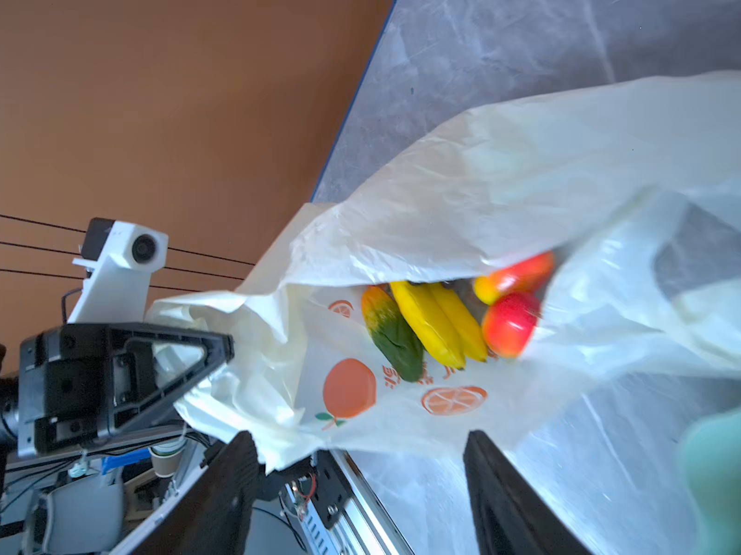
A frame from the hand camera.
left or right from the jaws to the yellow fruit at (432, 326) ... right
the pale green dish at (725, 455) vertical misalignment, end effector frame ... 9.3 cm down
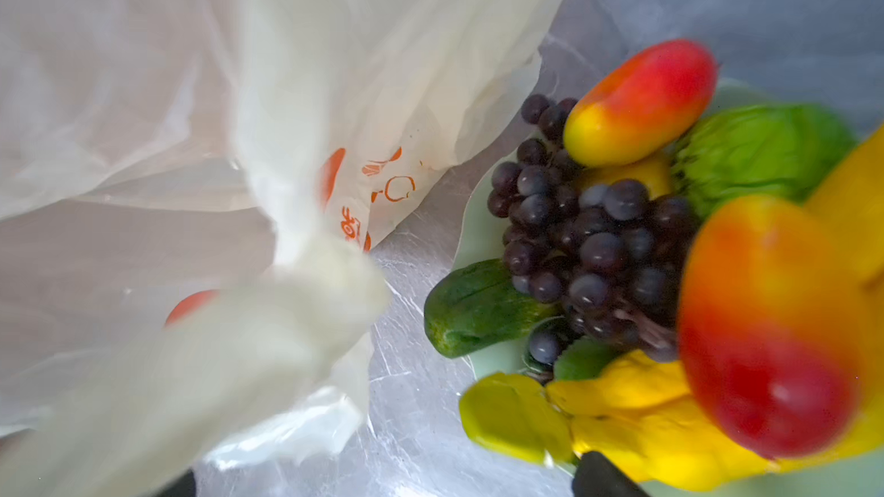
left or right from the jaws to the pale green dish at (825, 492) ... right
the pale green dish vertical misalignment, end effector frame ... 7.4 cm down
